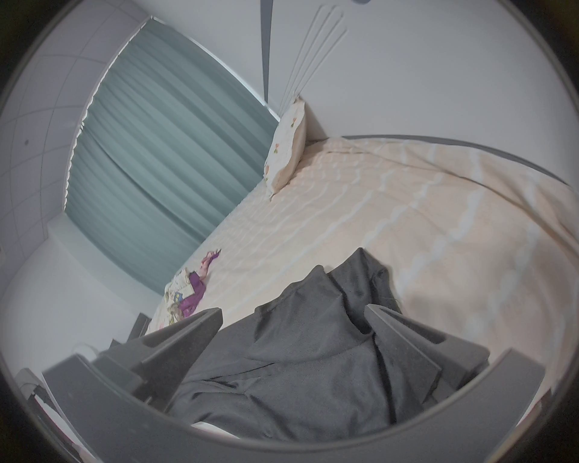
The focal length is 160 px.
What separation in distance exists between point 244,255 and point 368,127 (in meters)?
0.50

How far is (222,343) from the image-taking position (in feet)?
0.83

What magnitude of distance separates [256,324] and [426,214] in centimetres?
28.5

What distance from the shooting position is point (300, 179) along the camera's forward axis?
0.57m

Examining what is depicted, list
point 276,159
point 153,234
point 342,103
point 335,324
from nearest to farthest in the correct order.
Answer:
1. point 335,324
2. point 342,103
3. point 276,159
4. point 153,234

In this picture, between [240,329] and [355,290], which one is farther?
[240,329]

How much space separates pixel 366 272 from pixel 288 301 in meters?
0.11

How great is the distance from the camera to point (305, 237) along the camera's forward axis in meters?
0.31

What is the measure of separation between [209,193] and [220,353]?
1655mm

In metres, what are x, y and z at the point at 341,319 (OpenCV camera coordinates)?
(0.053, 0.089, 0.140)

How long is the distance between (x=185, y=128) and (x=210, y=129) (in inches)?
10.99

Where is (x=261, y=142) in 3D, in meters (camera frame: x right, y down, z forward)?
(-0.280, -0.898, 1.435)

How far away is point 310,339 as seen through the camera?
0.489ft

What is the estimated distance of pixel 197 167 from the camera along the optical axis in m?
1.41

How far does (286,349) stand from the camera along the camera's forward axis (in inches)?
6.22

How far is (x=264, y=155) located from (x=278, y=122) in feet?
1.21

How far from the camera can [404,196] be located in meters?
0.20

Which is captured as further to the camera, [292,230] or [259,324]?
[292,230]

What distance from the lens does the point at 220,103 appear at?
1.17 metres

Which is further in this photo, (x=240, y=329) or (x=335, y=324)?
(x=240, y=329)

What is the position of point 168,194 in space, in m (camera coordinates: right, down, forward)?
(-1.359, -0.417, 1.475)

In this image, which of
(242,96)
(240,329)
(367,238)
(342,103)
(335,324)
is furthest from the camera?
(242,96)

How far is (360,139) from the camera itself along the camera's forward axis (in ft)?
1.26
